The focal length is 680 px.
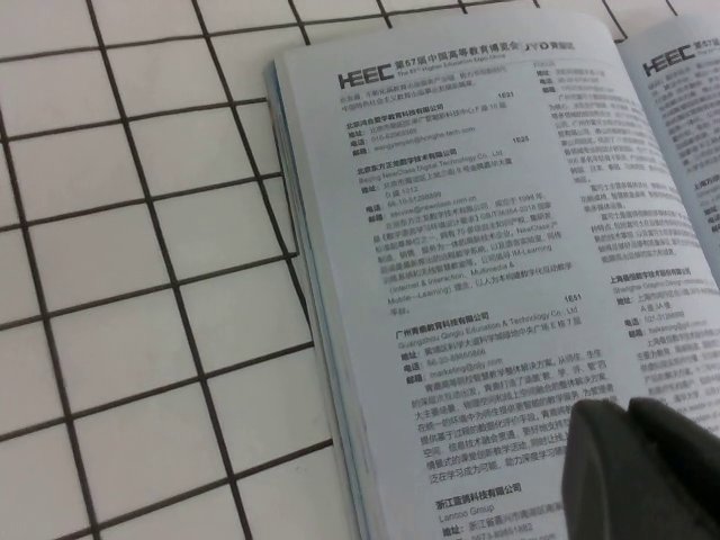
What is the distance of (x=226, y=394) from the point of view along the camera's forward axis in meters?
0.287

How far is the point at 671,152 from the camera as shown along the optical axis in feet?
1.262

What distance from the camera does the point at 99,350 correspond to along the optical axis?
0.282 m

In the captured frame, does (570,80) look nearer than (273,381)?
No

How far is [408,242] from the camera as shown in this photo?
12.60 inches

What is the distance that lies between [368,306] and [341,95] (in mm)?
118

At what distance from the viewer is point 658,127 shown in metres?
0.391

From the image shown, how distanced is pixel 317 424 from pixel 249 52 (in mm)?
202

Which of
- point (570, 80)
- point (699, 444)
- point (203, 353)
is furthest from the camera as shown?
point (570, 80)

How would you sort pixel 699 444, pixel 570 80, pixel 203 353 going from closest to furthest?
pixel 699 444 → pixel 203 353 → pixel 570 80

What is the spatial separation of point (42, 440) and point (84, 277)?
0.070 m

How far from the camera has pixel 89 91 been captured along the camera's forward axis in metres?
0.331

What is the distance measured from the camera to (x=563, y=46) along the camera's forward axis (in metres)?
0.373

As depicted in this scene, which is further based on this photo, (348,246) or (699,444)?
(348,246)

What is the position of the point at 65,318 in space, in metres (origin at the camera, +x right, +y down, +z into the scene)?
(-0.120, 0.017, 0.284)

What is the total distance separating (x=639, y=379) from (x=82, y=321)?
240 mm

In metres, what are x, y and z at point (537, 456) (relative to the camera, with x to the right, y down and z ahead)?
(0.076, 0.074, 0.286)

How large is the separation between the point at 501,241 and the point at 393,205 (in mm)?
54

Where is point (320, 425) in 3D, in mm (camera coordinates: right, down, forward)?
(-15, 63, 292)

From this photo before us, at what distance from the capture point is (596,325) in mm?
307

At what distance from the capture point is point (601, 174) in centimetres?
33.9

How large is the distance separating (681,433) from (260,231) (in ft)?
0.815
